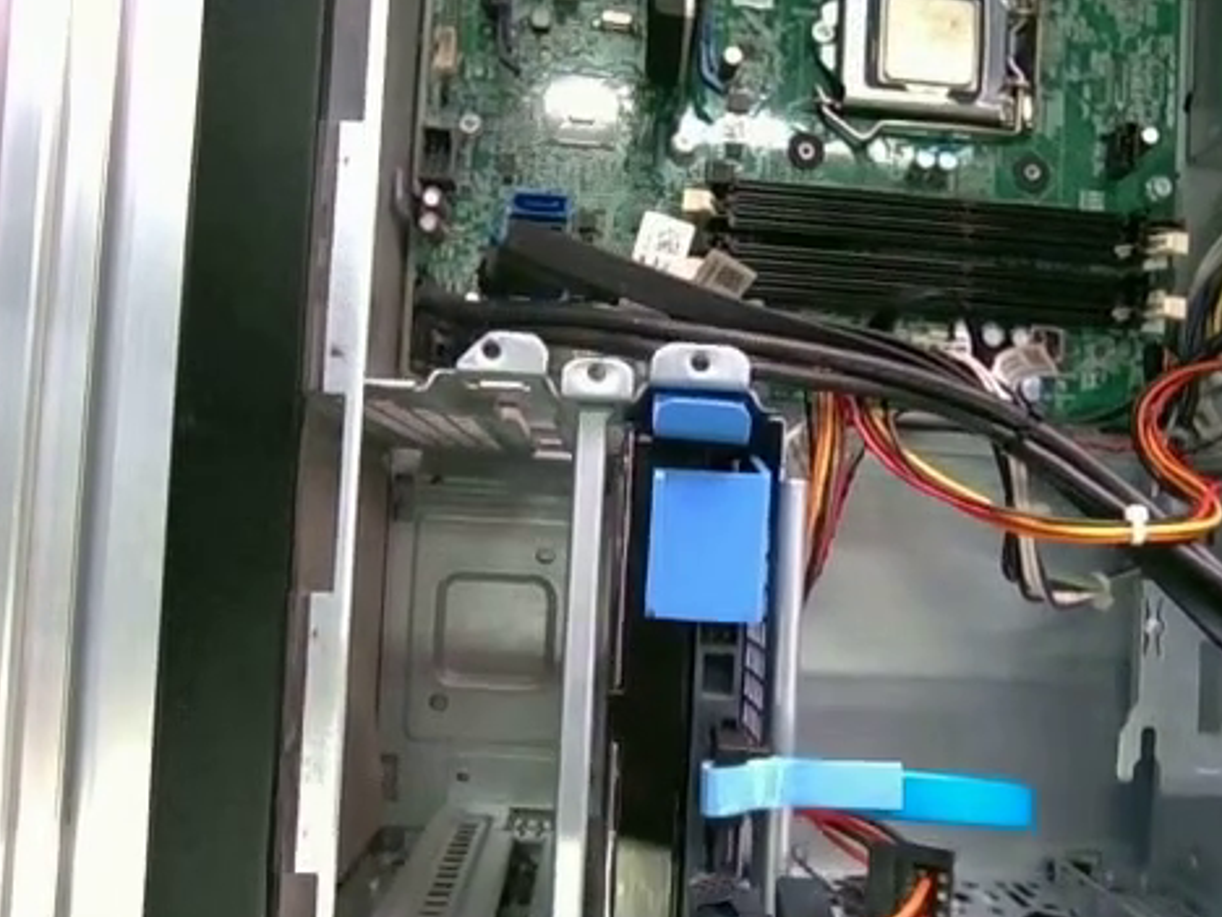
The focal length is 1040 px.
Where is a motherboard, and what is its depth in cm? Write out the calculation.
Pixel: (881, 90)
Endpoints: (420, 112), (1177, 147)
Size in the image = sqrt((1177 - 420)**2 + (147 - 112)**2) = 758 px
Actual size ~ 24.6 cm
Depth = focal length * actual size / size in the image = 1040 * 24.6 / 758 = 33.8 cm
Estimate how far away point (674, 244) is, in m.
0.254
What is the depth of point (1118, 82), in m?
0.339
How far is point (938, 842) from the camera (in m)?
0.343
